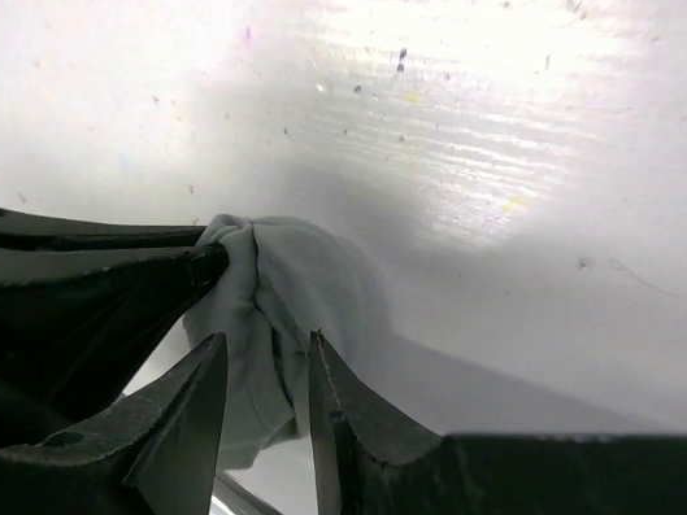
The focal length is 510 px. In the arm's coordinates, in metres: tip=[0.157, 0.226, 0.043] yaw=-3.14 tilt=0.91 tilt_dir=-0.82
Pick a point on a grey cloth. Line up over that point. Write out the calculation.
Grey cloth: pixel (290, 284)
Where the gripper would land: (320, 327)
Offset right in the picture ≈ -0.013 m
Offset up in the picture ≈ 0.012 m
Picture right, in the arm's axes = (cos(yaw), sin(yaw)) = (cos(-3.14), sin(-3.14)) = (-1.000, -0.002)
Picture up, in the arm's axes = (-sin(yaw), cos(yaw)) = (0.002, -1.000)
Move = offset right × picture right + offset up × picture up = -0.013 × (-1.000, -0.002) + 0.012 × (0.002, -1.000) = (0.013, -0.012) m
Goal = tip + move = (0.157, 0.226) + (0.013, -0.012) = (0.170, 0.214) m
Distance to move = √(0.013² + (-0.012)²) = 0.018 m
Lined up before the move (within 0.02 m)? 0.018 < 0.02, so yes
